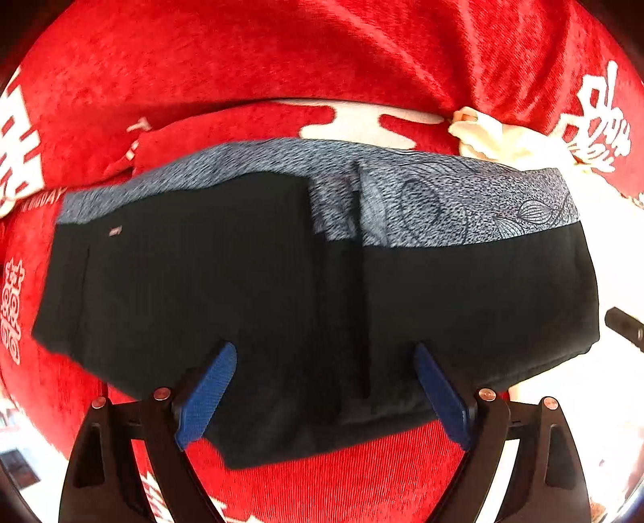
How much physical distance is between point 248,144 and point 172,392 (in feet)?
0.532

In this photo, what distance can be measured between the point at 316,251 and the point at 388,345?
6.3 cm

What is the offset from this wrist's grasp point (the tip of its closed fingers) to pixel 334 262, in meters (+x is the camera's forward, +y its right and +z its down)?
(0.002, 0.006, -0.040)

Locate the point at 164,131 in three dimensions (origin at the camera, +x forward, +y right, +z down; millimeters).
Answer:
(184, -163, -145)

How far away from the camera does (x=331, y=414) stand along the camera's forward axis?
115 millimetres

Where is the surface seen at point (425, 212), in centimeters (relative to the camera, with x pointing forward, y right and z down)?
(12.5, 5.6, -3.4)

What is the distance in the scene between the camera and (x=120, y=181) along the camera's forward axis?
0.691 ft

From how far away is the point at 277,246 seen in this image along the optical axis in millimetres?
139

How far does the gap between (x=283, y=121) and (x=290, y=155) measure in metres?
0.064

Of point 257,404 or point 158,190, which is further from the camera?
point 158,190

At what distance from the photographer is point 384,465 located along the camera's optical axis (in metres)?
0.128

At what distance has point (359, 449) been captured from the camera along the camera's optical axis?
0.132 meters

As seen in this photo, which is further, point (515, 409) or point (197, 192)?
point (197, 192)

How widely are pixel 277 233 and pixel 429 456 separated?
0.181m

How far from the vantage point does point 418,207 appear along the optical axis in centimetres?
12.5

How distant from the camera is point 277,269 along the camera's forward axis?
13.6 centimetres

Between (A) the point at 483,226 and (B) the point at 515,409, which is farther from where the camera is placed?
(A) the point at 483,226

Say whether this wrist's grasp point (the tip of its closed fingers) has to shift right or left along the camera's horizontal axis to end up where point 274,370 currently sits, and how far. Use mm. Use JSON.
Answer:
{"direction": "left", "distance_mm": 26}

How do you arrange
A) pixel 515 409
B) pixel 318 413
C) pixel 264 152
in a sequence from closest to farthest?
1. pixel 515 409
2. pixel 318 413
3. pixel 264 152

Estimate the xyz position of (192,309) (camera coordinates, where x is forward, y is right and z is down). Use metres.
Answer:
(0.138, -0.081, 0.022)

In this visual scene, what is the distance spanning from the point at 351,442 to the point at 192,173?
0.684 feet

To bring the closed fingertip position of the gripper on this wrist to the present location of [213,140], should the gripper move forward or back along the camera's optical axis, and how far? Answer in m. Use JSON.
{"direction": "forward", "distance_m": 0.053}

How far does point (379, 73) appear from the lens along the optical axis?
14.3cm

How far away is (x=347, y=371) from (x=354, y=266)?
0.178 feet

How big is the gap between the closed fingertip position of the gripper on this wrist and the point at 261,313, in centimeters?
3.6

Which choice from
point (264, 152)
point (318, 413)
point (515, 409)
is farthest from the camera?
point (264, 152)

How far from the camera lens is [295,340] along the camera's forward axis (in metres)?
0.126
